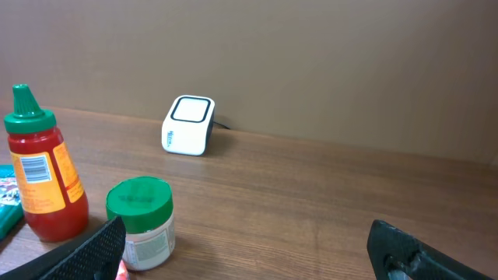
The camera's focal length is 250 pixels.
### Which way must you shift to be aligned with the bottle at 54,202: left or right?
Left.

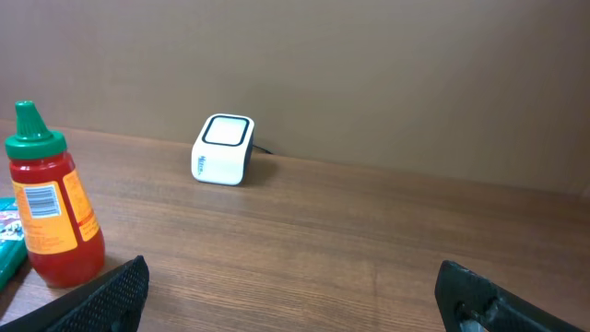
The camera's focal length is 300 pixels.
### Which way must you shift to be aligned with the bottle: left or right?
Left.

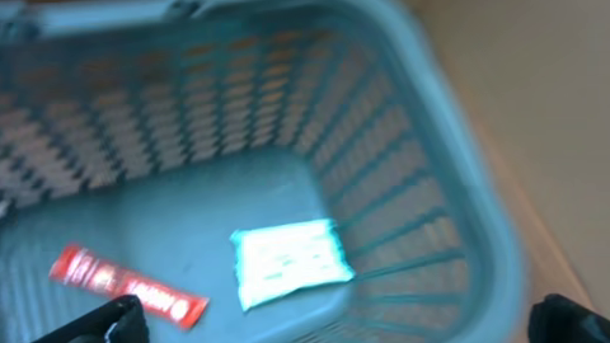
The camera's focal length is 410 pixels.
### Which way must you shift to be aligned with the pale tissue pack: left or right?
Left.

